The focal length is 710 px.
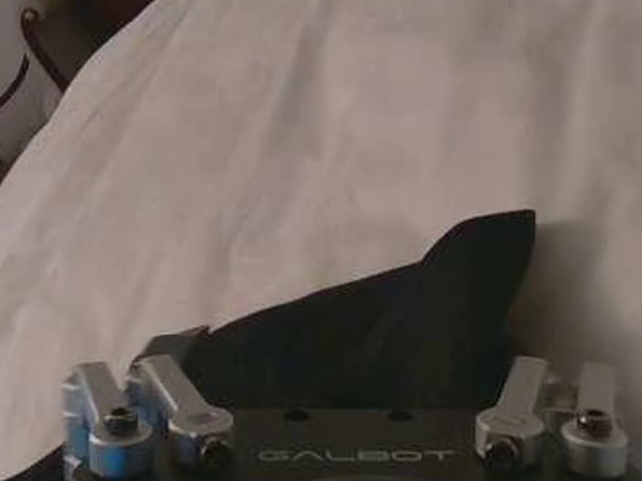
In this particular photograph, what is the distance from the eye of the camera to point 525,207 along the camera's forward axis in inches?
9.06

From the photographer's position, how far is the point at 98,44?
3.060 metres

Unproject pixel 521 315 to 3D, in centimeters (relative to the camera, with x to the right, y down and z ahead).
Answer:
(5.6, 2.1, 20.3)

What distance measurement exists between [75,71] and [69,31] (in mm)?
188

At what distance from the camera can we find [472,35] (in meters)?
0.322

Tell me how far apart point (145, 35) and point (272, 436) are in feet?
3.544

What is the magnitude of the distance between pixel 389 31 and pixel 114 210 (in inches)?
10.17

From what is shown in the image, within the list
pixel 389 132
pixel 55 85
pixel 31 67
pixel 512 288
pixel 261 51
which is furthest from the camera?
pixel 31 67

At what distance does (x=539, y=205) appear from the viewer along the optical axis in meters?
0.226

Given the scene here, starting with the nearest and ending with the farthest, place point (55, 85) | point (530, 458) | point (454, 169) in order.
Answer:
point (530, 458) → point (454, 169) → point (55, 85)

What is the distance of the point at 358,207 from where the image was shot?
312 millimetres

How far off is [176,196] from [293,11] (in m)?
0.201

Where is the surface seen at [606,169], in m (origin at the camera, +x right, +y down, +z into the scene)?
(0.086, -0.022, 0.215)

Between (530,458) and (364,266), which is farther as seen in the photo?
(364,266)

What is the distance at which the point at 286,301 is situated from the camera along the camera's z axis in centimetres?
30.5

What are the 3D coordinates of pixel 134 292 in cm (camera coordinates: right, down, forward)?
(-10.9, 3.0, 41.2)

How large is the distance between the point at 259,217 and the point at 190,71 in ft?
1.214

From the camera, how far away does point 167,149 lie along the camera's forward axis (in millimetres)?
549

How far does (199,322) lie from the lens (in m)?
0.349

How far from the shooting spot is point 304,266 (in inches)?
12.41

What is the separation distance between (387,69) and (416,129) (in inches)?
2.69

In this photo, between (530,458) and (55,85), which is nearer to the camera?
(530,458)

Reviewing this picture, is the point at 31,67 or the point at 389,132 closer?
the point at 389,132
